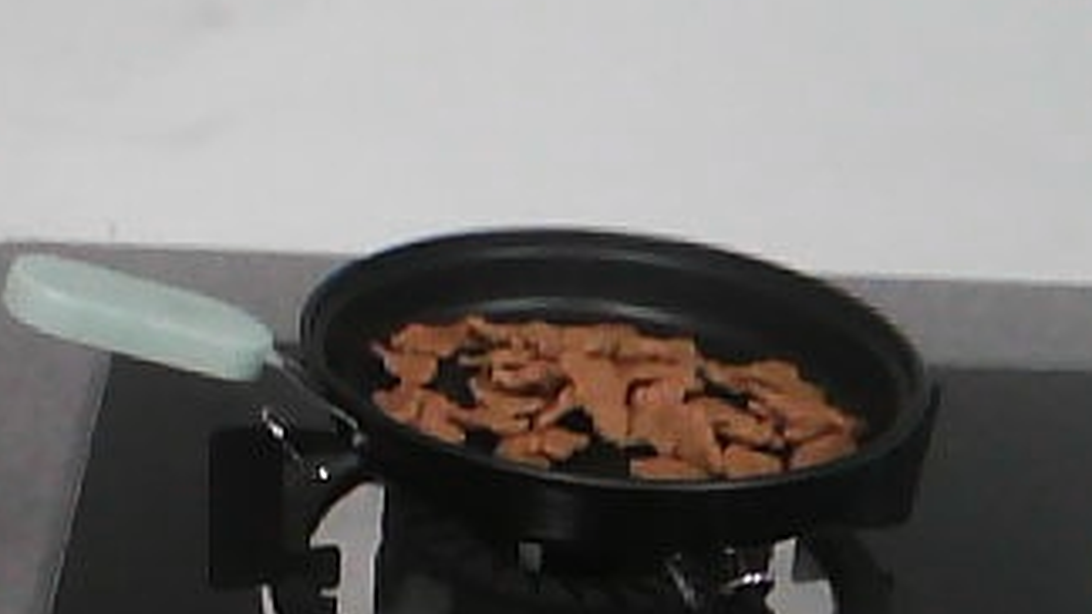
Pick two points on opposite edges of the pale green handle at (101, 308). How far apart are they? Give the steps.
Actual size: about 6.6 cm
Edge pixels: (3, 283), (277, 354)
Apparent size = sqrt((277 - 3)^2 + (354 - 283)^2) = 283 px
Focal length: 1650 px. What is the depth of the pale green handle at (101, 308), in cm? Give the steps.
Distance = focal length * actual size / apparent size = 1650 * 6.6 / 283 = 38.5 cm
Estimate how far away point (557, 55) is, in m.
0.68
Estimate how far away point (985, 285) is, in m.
0.73
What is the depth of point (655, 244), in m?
0.51
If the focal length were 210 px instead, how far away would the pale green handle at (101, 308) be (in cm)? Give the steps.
Distance = focal length * actual size / apparent size = 210 * 6.6 / 283 = 4.9 cm
